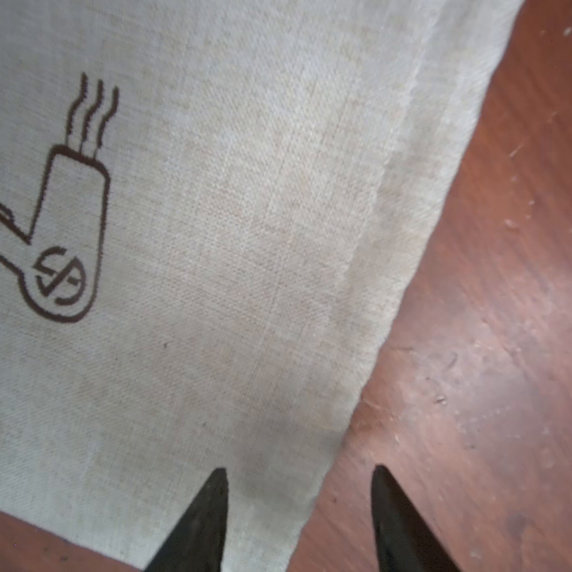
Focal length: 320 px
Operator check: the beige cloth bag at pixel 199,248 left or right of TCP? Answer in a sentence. To grasp the beige cloth bag at pixel 199,248, the jaws have to slide left.
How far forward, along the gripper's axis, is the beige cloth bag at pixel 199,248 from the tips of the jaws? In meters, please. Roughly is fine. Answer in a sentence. Measured along the approach axis, the fingertips are short of the beige cloth bag at pixel 199,248 by 0.04 meters.
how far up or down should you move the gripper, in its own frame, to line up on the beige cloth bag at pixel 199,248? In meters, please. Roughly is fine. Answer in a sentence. In the gripper frame, the vertical correction needed to align with the beige cloth bag at pixel 199,248 is 0.05 meters up.
